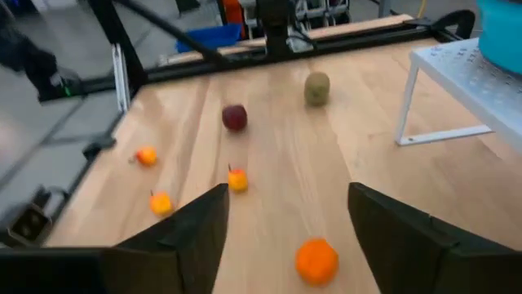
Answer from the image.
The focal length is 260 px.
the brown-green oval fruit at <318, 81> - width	4 cm
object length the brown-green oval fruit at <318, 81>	6 cm
